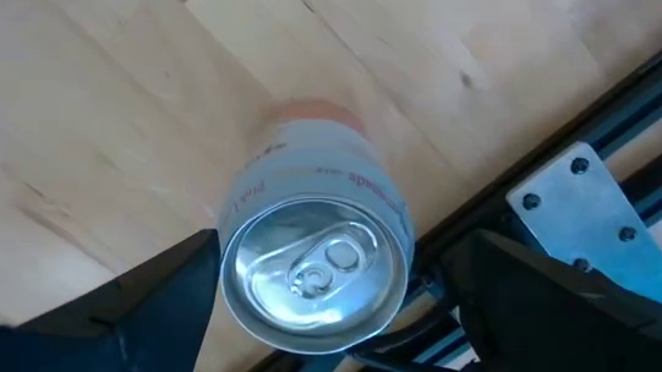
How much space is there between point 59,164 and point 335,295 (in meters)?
0.192

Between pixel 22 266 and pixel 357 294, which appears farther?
pixel 22 266

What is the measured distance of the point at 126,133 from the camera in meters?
0.219

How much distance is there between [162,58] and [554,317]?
0.676 feet

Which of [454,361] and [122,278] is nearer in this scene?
[122,278]

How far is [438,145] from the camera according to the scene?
0.761ft

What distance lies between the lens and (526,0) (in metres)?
0.207

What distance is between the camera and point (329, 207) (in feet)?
0.387

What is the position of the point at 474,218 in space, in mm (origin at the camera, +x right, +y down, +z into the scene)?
(81, 18, 232)

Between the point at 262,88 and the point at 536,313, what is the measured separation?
0.566 feet

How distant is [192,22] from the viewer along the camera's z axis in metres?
0.201

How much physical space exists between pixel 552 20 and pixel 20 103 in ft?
0.946

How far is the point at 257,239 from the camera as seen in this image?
117 mm

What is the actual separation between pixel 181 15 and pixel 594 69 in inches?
8.71

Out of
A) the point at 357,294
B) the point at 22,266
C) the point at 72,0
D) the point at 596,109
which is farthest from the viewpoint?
the point at 22,266

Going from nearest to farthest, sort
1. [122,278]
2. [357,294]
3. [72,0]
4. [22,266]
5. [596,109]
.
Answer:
1. [122,278]
2. [357,294]
3. [72,0]
4. [596,109]
5. [22,266]

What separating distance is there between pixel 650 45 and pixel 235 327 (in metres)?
0.294

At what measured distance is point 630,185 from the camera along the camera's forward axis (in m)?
0.236

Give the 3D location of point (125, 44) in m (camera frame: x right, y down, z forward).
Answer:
(-0.108, -0.074, 0.203)

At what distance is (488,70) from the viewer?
21.9 centimetres

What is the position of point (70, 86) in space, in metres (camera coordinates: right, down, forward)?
(-0.141, -0.054, 0.209)

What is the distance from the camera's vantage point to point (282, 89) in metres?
0.216
